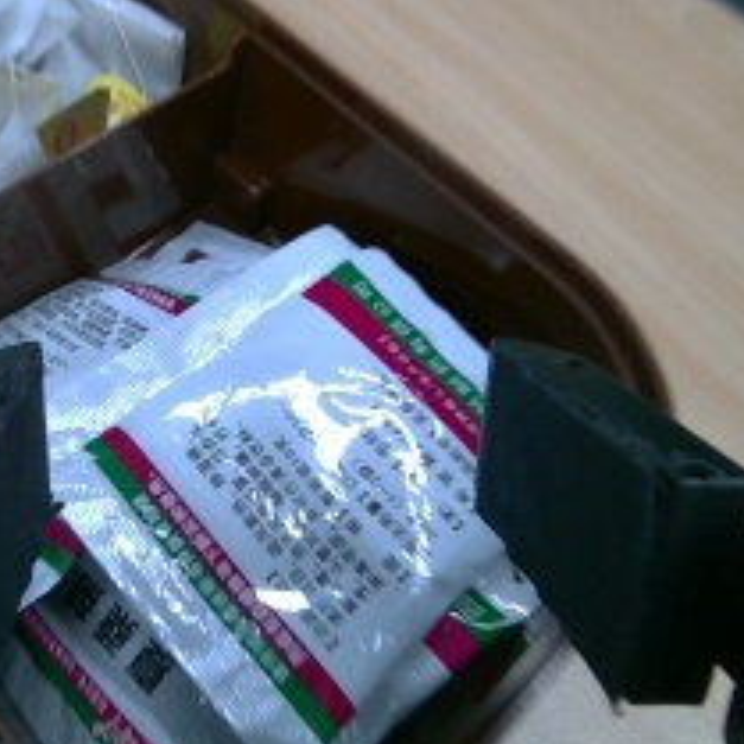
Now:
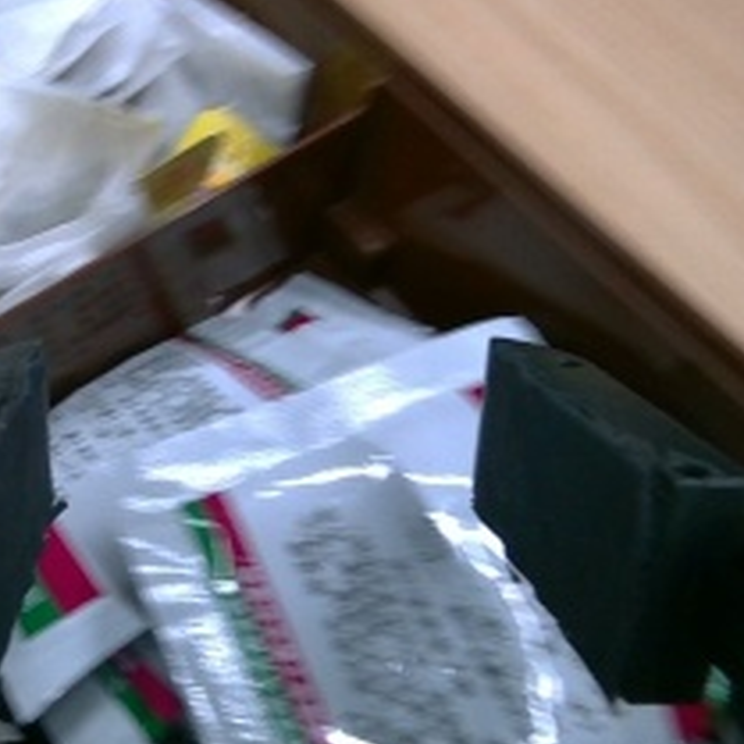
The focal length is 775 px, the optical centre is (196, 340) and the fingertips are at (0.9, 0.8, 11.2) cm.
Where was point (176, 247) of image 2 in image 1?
[81, 199]
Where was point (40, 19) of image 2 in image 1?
out of view
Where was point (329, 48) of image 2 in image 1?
[200, 16]
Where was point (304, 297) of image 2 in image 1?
[200, 240]
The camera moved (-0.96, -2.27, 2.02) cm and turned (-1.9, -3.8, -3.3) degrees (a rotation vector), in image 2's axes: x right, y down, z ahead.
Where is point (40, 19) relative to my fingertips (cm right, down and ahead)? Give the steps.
Match in image 1: out of view, so can't triangulate
Depth by eye ≈ 16.3 cm
Right of the camera = (x - centre x) · depth / focal length = (40 - 196) · 16.3 / 775 = -3.3 cm
Down from the camera = (y - centre y) · depth / focal length = (19 - 340) · 16.3 / 775 = -6.8 cm
Offset = (right, down, depth) - fingertips = (-3.3, -6.8, 16.3) - (0.9, 0.8, 11.2) = (-4.2, -7.6, 5.1) cm
Would the fingertips close on that exact spot? no
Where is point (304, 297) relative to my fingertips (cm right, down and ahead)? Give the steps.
Match in image 1: (200, 240)
Lens distortion: small
With the camera's turn undone = (200, 240) rotated by (1.9, 3.8, 3.3) degrees = (258, 215)
Parallax in y = 215 - 297 = -82 px
Pixels from centre = 215 - 340 = -125 px
Depth = (focal length · move down - pixels from centre · move ahead) / parallax = (775 · (-2.27) - (-125) · 2.02) / (-82) = (-1759.25 - (-252.5)) / (-82) = -1506.75 / (-82) = 18.4 cm
Right of the camera = (x - centre x) · depth / focal length = (304 - 196) · 18.4 / 775 = 2.6 cm
Down from the camera = (y - centre y) · depth / focal length = (297 - 340) · 18.4 / 775 = -1.0 cm
Offset = (right, down, depth) - fingertips = (2.6, -1.0, 18.4) - (0.9, 0.8, 11.2) = (1.7, -1.8, 7.2) cm
Would the fingertips close on that exact spot? no
